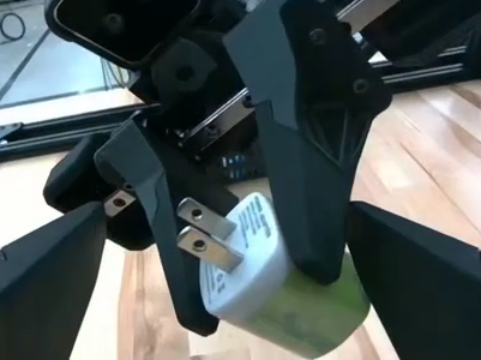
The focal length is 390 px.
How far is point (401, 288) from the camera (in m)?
0.082
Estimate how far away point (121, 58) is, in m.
0.152
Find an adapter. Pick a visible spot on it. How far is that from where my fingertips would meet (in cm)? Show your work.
Where the fingertips would meet: pixel (227, 215), depth ≈ 11.0 cm
Adapter: pixel (262, 295), depth ≈ 8.8 cm
Forward = object depth − fingertip depth = 8.8 − 11.0 = -2.2 cm
Right of the fingertips ≈ 0.6 cm
Down from the fingertips ≈ 1.4 cm
Distance = √(forward² + right² + down²) = √((-2.2)² + 0.6² + 1.4²) = 2.7 cm
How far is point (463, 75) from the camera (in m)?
0.544
